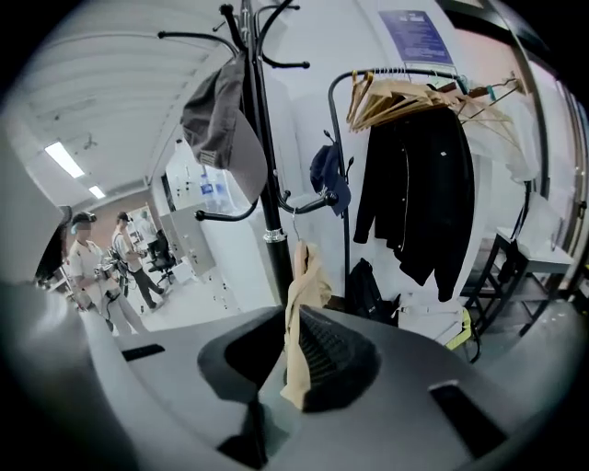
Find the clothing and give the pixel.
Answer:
(303, 277)

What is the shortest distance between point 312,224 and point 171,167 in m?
1.338

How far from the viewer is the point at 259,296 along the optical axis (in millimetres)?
672

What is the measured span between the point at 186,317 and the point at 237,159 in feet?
7.505

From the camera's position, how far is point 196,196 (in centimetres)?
82.5

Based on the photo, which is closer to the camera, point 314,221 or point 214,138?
point 214,138

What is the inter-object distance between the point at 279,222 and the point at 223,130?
19.1cm

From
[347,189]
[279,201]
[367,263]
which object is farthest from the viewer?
[367,263]

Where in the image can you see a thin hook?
[294, 225]

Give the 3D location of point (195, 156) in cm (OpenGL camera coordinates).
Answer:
(-17.0, 13.6, -19.0)

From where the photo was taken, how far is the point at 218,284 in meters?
1.240

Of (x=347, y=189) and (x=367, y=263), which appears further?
(x=367, y=263)

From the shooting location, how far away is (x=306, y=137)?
2.272 ft

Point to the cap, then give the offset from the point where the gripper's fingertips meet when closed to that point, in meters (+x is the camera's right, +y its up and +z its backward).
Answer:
[219, 120], offset (-0.102, 0.221, -0.046)

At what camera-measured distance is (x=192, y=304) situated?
5.580 feet

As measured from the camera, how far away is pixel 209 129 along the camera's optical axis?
0.162 meters

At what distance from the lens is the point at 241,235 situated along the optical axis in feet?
1.700

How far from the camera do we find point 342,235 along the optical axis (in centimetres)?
85.6

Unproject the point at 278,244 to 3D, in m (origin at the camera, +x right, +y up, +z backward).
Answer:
(-0.034, -0.017, -0.289)

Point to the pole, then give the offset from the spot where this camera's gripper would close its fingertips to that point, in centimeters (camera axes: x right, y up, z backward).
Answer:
(268, 195), offset (-4.1, 12.8, -14.1)

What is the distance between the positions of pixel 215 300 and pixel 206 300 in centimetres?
23.6
